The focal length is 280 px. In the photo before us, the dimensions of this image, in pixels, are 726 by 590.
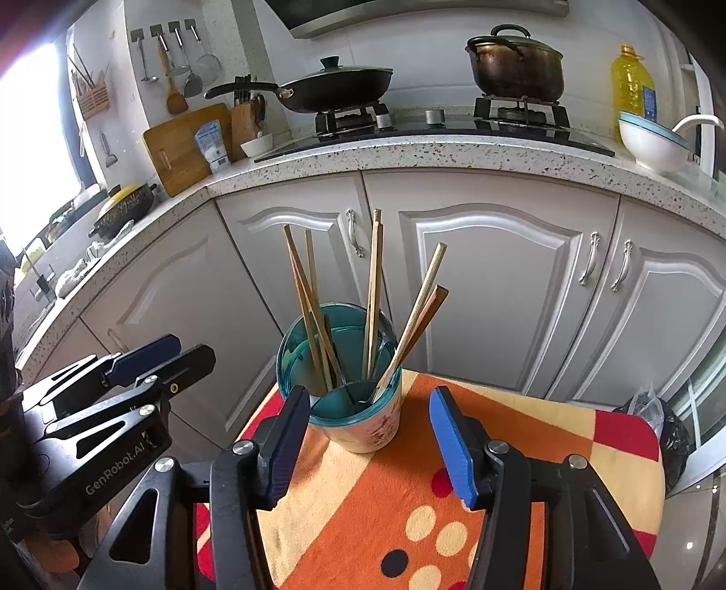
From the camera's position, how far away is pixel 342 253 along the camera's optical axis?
59.3cm

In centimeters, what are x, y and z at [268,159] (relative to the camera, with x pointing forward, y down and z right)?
(54.1, -37.6, -22.4)

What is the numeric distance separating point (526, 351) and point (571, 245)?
0.942ft

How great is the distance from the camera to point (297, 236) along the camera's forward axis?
0.61 meters

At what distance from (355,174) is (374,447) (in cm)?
42.5

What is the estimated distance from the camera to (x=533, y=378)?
61.7 centimetres

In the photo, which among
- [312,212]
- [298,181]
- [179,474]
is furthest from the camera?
[312,212]

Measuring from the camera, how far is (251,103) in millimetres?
678

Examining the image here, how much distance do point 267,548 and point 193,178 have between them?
1030 millimetres

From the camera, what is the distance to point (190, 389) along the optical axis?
666 mm

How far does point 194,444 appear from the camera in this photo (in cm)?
68.3

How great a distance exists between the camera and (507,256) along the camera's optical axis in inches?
17.12

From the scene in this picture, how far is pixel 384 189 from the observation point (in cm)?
44.4

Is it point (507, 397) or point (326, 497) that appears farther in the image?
point (507, 397)

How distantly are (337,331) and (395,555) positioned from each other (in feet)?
0.83

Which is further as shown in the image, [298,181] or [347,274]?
[347,274]

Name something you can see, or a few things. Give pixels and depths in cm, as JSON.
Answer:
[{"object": "flat wooden stick", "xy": [429, 313], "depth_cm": 19.7}, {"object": "teal-lined white cup", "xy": [379, 425], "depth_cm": 24.9}, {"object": "orange patterned cloth", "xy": [363, 499], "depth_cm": 26.7}]

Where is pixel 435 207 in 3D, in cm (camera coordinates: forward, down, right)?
(43.1, -19.1, 11.7)
